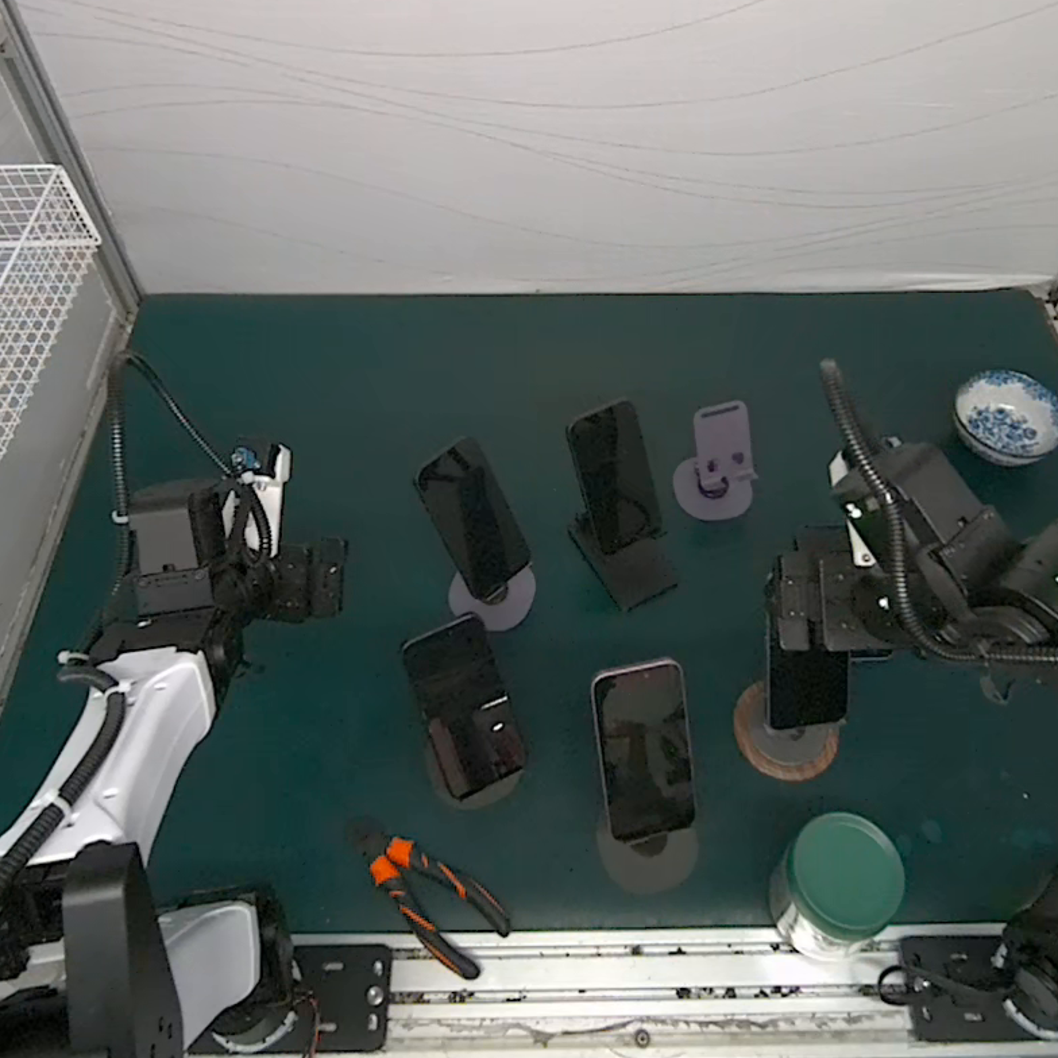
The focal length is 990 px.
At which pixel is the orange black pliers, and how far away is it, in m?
(394, 860), 0.810 m
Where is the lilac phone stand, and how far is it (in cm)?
(717, 483), 100.7 cm
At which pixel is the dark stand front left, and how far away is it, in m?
(483, 795), 0.804 m
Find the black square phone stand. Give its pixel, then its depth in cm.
(633, 564), 99.3 cm
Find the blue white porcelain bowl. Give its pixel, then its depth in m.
(1003, 417), 1.110 m
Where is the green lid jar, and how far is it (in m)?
(840, 873), 0.714 m
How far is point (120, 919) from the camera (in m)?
0.42
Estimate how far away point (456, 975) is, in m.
0.76
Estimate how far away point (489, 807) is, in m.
0.85
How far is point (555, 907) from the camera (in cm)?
78.6
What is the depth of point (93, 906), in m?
0.42
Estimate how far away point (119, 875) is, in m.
0.42
